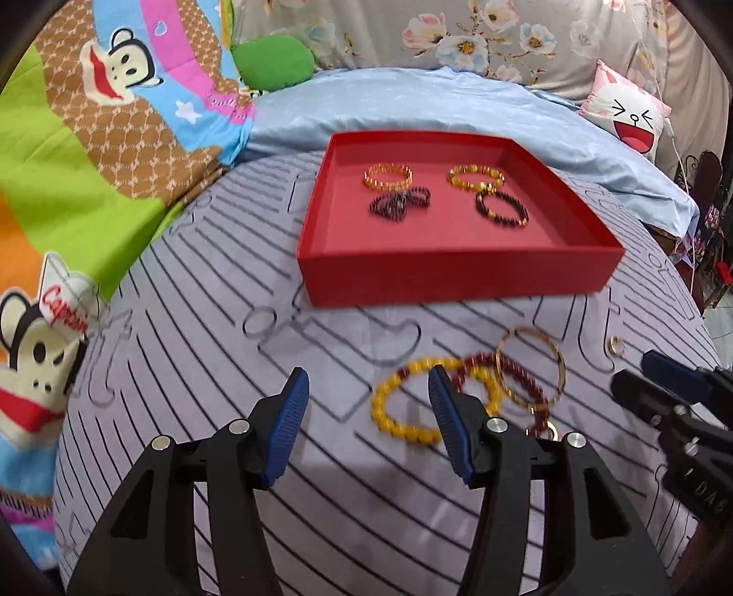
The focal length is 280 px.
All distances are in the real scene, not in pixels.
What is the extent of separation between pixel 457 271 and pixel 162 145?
45.5 centimetres

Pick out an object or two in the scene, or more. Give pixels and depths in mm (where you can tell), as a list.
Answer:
- thin gold metal bangle [531, 361]
- shallow square red cardboard tray [453, 274]: 164 mm
- black bead bracelet [501, 210]
- yellow-gold bead bracelet [476, 178]
- twisted dark bead strand [400, 204]
- yellow bead bracelet [403, 404]

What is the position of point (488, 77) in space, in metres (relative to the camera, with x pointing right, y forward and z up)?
(0.520, 0.848, 0.943)

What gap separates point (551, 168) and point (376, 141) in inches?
11.44

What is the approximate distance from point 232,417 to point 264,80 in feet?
3.409

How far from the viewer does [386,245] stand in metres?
0.228

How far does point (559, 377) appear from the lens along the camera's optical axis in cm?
14.7

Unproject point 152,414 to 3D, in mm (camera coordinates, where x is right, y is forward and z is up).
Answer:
(-146, 138, -79)

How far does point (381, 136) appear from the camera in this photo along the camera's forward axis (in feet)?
1.017

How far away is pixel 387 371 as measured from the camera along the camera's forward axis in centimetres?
16.1

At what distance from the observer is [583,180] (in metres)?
0.340

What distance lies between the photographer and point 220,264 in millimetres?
230

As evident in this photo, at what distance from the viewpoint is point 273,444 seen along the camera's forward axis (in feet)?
0.239

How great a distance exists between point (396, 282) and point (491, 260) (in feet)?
0.195

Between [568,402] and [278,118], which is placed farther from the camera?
[278,118]

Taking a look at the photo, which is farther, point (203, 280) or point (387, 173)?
point (387, 173)

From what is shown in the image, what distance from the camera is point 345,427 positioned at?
0.140 metres

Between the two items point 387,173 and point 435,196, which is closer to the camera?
point 435,196
